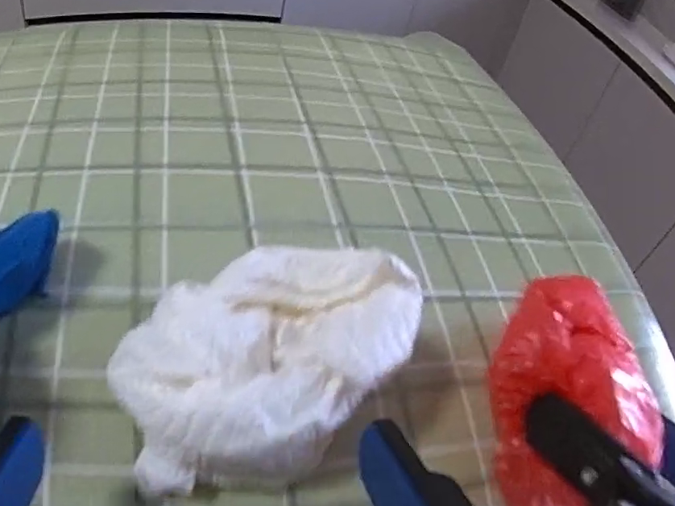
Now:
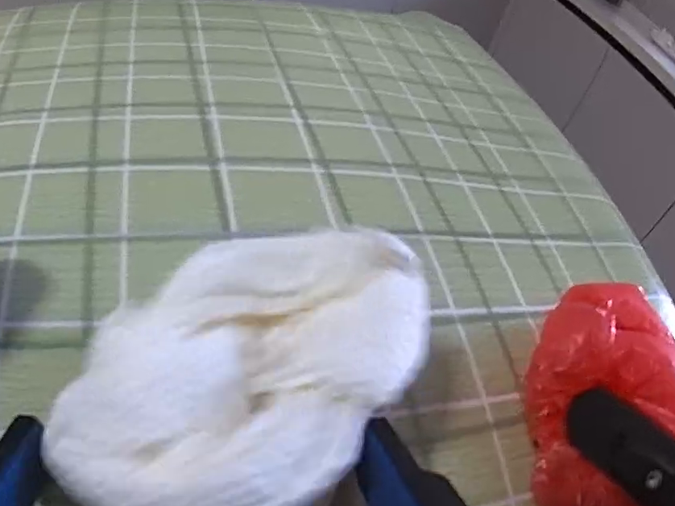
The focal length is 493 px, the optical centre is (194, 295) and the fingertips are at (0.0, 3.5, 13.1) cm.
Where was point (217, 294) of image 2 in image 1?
[253, 286]
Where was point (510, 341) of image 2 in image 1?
[482, 325]
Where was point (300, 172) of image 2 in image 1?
[308, 177]
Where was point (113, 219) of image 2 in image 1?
[156, 211]
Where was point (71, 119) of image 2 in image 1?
[118, 129]
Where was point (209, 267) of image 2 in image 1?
[250, 265]
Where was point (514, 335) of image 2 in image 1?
[485, 317]
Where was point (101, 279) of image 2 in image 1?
[146, 257]
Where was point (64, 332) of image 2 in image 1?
[117, 297]
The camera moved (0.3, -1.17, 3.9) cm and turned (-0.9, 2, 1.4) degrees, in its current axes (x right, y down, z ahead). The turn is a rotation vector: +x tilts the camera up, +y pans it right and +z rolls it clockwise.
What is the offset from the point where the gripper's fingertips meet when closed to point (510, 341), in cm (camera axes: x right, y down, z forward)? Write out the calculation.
In image 1: (482, 325)
Lens distortion: too large to triangulate
Depth by eye ~ 14.6 cm
Right of the camera ~ 11.0 cm
Down from the camera ~ 1.6 cm
Offset = (right, down, depth) - fingertips = (11.0, 1.6, 14.6) - (0.0, 3.5, 13.1) = (11.0, -1.9, 1.5) cm
Would closing now pinch that exact spot? no
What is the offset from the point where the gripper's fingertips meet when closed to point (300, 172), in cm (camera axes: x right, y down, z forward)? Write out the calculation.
In image 1: (308, 177)
Lens distortion: too large to triangulate
Depth by eye ~ 18.3 cm
Right of the camera ~ 4.1 cm
Down from the camera ~ -4.8 cm
Offset = (right, down, depth) - fingertips = (4.1, -4.8, 18.3) - (0.0, 3.5, 13.1) = (4.1, -8.3, 5.2) cm
Would closing now pinch that exact spot? no
